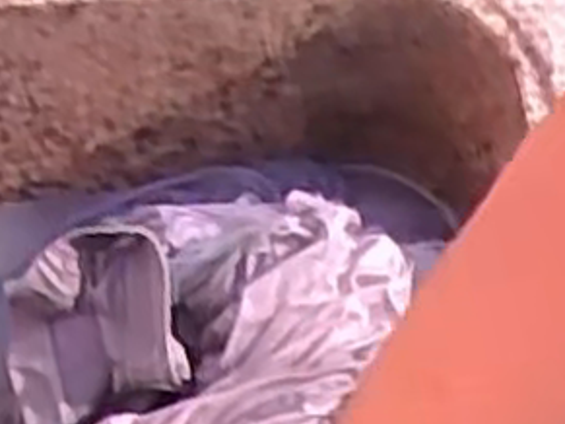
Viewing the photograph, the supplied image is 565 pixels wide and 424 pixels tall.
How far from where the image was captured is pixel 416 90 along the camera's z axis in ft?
2.268

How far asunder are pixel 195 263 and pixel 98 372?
2.33 inches

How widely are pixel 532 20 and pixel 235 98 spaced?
14.6cm

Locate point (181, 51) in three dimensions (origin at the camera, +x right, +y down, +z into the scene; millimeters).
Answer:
(-46, -73, 661)

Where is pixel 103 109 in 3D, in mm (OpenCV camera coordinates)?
(-85, -49, 689)

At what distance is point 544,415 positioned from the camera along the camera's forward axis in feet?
0.859

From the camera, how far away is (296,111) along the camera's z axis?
0.707 m

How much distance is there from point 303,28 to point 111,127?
4.28 inches

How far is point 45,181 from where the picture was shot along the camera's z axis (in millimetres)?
725

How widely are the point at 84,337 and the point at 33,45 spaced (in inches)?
5.53

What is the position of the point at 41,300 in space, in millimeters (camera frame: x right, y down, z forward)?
(-99, 36, 594)

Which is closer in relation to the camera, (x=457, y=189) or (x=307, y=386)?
(x=307, y=386)

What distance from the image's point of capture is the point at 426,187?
73.9 centimetres

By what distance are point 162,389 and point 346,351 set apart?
0.075m

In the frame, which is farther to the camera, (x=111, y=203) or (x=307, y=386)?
(x=111, y=203)

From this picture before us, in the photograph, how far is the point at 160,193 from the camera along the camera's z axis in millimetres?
738

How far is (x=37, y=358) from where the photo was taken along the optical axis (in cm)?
59.7

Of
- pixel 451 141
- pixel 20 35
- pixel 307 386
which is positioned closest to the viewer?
pixel 307 386

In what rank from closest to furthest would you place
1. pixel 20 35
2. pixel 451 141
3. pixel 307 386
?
pixel 307 386
pixel 20 35
pixel 451 141

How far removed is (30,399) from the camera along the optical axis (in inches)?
23.54

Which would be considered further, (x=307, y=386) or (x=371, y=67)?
(x=371, y=67)

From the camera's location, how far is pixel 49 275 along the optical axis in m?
0.586

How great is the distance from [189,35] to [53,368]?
0.164 meters
